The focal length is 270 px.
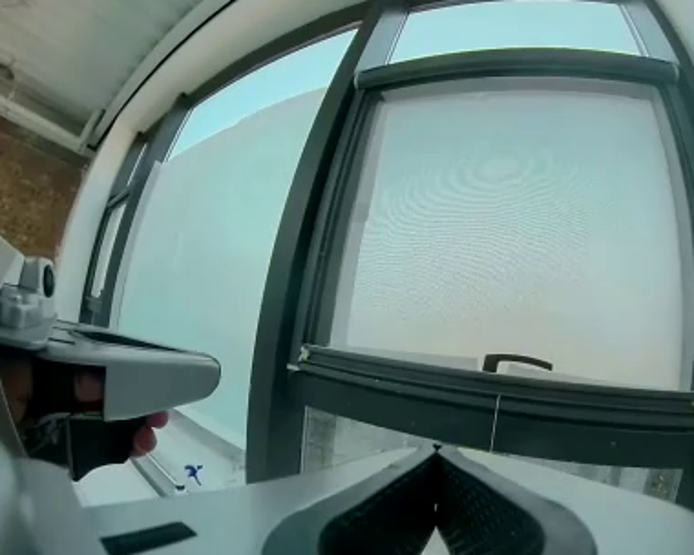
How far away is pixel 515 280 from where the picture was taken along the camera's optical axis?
0.462m

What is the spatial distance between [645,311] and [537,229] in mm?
272

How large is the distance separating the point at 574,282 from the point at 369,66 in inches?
32.72

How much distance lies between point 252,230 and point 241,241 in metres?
0.057

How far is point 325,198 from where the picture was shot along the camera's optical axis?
0.670 m

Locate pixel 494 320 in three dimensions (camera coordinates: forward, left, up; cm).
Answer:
(46.5, -27.6, -7.9)

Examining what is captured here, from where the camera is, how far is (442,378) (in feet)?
1.424

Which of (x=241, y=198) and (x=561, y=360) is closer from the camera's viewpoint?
(x=561, y=360)

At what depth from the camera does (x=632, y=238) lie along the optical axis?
0.349 m

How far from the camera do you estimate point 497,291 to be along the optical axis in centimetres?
47.6

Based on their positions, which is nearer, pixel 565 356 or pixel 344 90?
pixel 565 356

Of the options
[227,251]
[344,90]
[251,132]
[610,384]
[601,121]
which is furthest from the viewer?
[251,132]

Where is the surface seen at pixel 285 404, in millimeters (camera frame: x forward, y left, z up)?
(605, 150, -281)

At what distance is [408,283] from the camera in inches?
23.08

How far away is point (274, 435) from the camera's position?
57.7 cm

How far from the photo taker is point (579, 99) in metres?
0.476

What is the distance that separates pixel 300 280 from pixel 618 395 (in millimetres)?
655

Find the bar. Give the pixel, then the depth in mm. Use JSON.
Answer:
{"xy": [495, 397], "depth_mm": 370}
